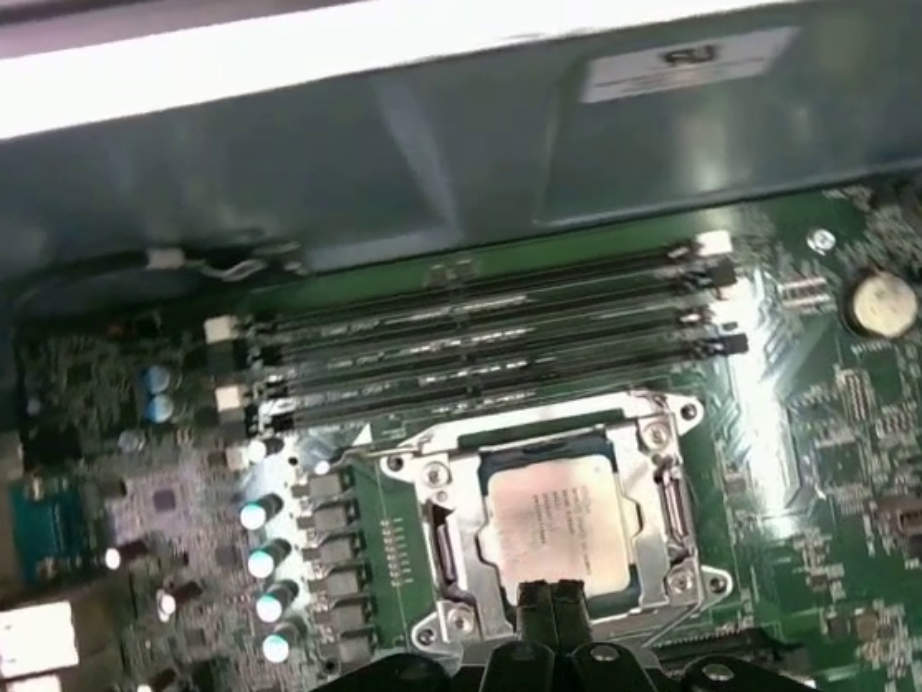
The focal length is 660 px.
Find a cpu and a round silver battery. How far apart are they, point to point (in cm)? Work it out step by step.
Cpu: at (550, 519), depth ≈ 20.1 cm
Round silver battery: at (881, 298), depth ≈ 20.5 cm
Offset across the image ≈ 12.5 cm
Depth offset = 20.5 − 20.1 = 0.4 cm
Straight-line distance = √(offset across the image² + depth offset²) = √(12.5² + 0.4²) = 12.5 cm
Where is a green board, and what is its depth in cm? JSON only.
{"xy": [845, 446], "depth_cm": 21.1}
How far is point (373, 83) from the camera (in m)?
0.090
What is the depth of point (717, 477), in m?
0.210
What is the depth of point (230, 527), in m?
0.209
